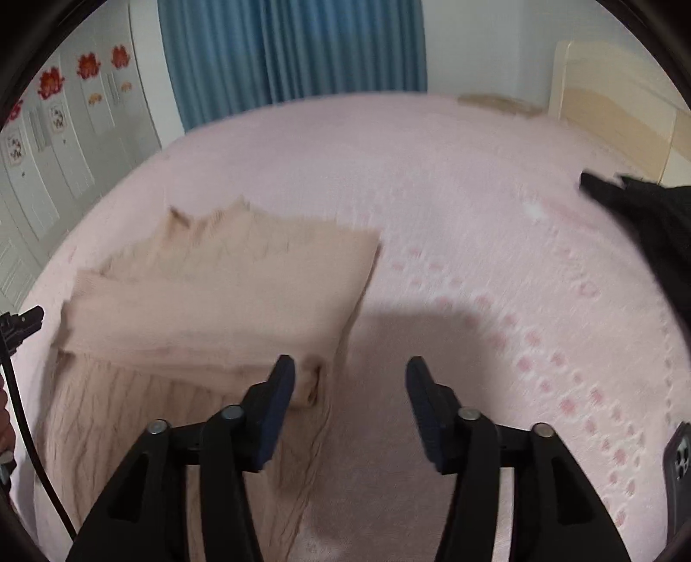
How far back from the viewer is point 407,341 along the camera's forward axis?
181 millimetres

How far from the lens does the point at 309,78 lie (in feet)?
4.51

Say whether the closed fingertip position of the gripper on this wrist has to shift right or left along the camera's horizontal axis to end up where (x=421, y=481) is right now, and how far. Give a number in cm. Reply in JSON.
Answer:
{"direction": "right", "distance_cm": 3.8}

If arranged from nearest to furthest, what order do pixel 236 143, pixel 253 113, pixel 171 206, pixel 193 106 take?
pixel 171 206
pixel 236 143
pixel 253 113
pixel 193 106

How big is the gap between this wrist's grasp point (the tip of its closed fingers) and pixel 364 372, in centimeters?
4.3

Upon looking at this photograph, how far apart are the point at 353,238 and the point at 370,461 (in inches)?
7.68

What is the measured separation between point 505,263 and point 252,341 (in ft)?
0.76

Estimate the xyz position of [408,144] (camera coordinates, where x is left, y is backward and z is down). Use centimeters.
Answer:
(-11.2, -45.1, -29.2)

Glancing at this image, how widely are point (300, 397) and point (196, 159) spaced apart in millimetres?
726

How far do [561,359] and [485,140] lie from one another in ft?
1.78

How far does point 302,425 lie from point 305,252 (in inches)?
6.25

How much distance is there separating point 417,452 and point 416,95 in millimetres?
1376

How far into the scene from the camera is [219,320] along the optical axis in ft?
0.65

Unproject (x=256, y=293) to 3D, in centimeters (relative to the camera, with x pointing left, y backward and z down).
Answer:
(7.9, -21.6, -0.1)

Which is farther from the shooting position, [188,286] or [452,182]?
[452,182]

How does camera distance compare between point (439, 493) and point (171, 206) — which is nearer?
point (439, 493)

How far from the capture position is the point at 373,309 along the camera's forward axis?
202mm

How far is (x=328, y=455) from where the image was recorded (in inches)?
5.28

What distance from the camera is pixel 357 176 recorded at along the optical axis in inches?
14.10

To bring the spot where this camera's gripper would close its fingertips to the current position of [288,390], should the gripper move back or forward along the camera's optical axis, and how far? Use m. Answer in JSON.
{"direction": "back", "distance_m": 0.029}

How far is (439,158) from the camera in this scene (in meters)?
0.40

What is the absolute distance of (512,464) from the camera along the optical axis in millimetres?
62

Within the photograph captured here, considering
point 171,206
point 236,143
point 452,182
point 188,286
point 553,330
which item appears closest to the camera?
point 553,330

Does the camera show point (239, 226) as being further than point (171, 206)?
No

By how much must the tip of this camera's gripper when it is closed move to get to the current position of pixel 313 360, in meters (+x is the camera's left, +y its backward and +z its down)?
(0.026, -0.044, 0.007)

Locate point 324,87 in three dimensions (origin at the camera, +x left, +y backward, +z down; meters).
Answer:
(0.184, -1.467, -1.464)

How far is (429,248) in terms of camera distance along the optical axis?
0.799 feet
